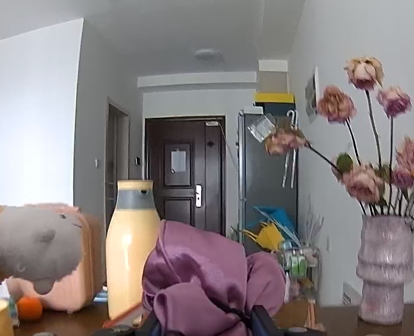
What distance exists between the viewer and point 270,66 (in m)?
4.031

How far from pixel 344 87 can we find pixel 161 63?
315.7 cm

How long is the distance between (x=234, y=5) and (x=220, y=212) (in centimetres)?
293.9

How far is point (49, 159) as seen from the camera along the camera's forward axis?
300.2 centimetres

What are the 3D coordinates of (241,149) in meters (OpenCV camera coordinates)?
(0.326, -0.179, 3.366)

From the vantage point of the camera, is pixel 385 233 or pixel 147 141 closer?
pixel 385 233

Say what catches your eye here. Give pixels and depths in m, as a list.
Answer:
- purple satin cloth (208,305): 0.133 m
- plush toy (17,253): 0.212 m
- yellow bottle (132,248): 0.730 m

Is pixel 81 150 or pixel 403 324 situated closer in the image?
pixel 403 324

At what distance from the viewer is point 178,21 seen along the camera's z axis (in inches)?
128.90

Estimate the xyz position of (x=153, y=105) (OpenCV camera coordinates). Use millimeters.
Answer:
(-792, -937, 5222)

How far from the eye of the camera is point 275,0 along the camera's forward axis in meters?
2.693

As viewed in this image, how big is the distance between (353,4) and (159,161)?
4.014 metres

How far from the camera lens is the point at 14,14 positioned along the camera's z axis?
2751mm

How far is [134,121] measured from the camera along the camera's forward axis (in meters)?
4.822

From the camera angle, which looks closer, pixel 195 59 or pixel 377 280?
pixel 377 280

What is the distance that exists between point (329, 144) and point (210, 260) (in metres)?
2.085

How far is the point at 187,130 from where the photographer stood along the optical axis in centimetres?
516.5

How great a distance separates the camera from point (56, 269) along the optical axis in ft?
0.741
